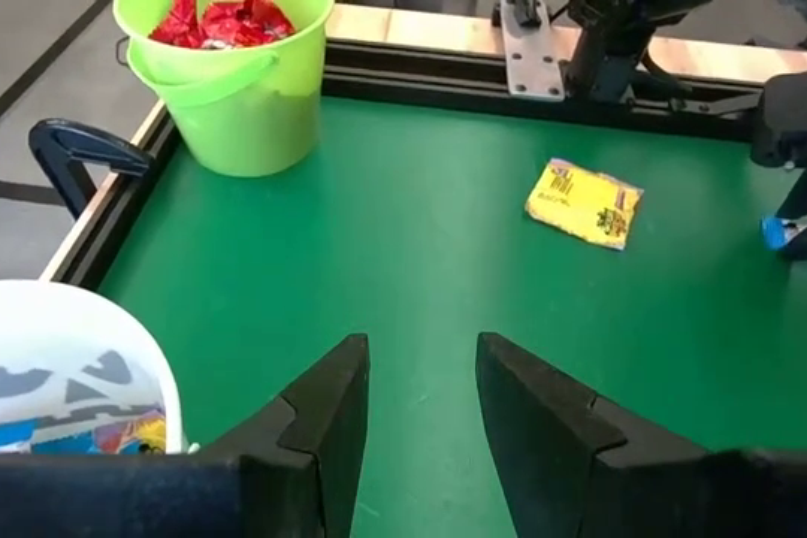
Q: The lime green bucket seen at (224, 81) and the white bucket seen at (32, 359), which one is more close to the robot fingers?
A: The white bucket.
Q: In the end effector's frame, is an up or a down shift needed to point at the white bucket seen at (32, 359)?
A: Down.
